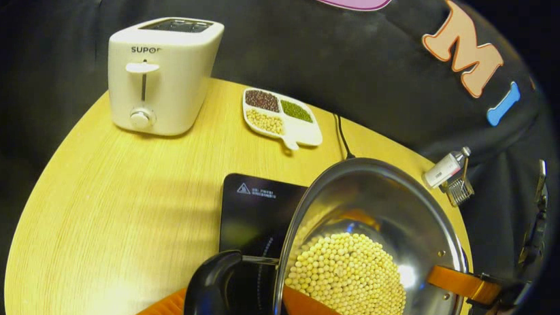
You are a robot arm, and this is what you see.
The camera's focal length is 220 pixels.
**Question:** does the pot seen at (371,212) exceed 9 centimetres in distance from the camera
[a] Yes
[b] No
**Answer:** a

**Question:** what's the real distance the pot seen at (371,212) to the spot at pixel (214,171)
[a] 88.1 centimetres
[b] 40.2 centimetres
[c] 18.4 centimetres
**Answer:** c

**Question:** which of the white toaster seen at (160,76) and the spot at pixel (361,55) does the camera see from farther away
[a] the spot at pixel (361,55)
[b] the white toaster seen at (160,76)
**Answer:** a

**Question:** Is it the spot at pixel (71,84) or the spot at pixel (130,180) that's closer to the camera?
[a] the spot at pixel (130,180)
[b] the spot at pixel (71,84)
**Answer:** a

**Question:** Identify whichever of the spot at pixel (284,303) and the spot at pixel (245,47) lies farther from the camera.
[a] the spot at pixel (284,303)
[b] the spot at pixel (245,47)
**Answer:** b

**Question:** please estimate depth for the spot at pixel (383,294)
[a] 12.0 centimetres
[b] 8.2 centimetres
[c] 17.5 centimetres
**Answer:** c

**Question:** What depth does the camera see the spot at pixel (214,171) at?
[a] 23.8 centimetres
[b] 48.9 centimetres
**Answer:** a

